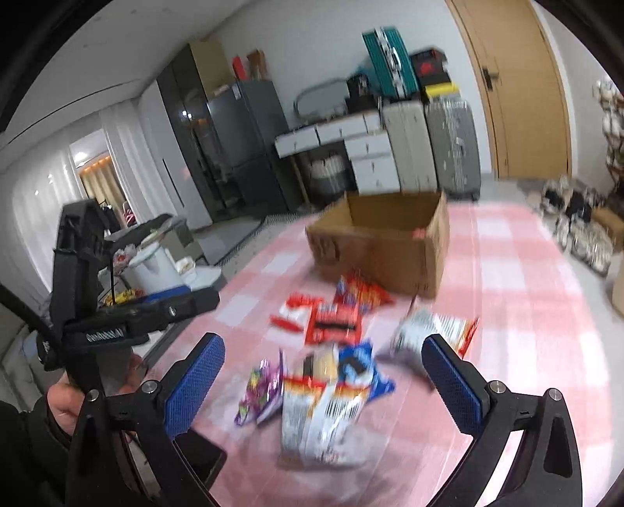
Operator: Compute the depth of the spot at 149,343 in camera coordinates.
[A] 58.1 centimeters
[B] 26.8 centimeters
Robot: A
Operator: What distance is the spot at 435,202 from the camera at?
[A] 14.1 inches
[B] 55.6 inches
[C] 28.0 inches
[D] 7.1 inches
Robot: A
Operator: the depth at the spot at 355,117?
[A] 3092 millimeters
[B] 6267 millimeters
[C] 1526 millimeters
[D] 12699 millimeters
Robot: C
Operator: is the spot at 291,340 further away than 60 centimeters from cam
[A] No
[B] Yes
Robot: A
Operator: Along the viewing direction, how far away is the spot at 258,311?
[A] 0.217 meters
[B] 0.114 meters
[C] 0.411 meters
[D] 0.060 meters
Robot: C
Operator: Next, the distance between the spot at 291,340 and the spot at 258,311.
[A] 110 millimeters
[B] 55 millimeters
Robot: A
